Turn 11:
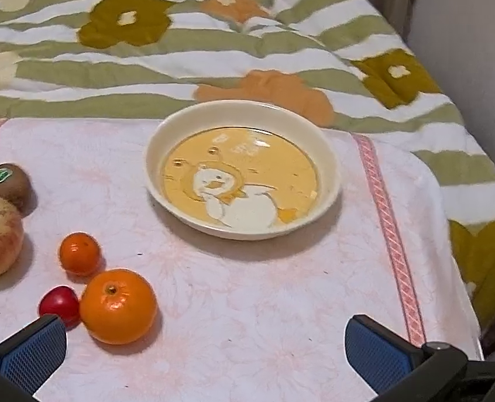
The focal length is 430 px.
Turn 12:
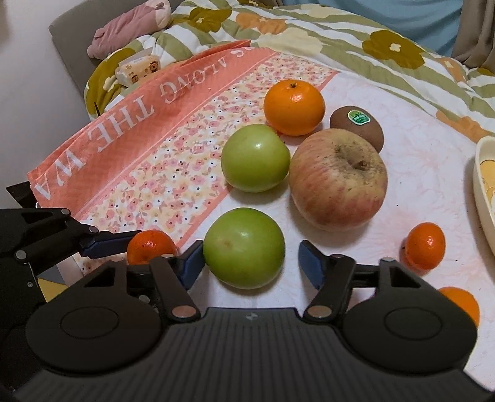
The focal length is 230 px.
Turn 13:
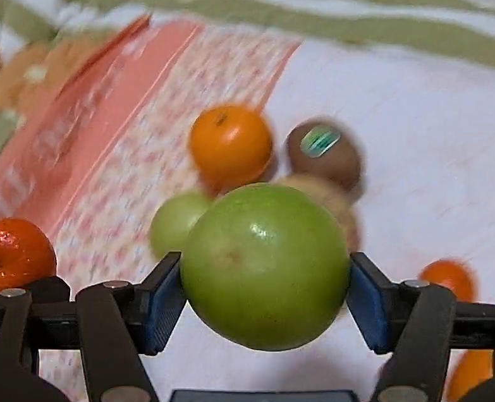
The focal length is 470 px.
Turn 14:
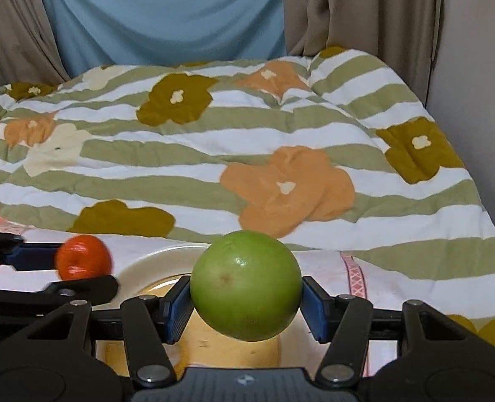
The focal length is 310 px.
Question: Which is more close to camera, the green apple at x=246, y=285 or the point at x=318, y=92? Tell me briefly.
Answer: Should be the green apple at x=246, y=285.

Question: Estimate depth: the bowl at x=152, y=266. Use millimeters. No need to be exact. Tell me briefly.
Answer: It's 296 mm away.

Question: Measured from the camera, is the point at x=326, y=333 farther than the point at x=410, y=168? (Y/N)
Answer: N

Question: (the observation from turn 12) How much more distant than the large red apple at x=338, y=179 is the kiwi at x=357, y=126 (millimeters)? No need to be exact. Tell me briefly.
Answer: Roughly 55 mm.

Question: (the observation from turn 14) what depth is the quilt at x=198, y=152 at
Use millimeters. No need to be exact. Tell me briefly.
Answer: Roughly 748 mm from the viewpoint.

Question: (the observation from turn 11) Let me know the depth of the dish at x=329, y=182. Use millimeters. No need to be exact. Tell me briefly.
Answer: Somewhere near 433 mm.

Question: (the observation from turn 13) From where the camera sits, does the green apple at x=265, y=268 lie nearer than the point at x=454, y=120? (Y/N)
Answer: Y

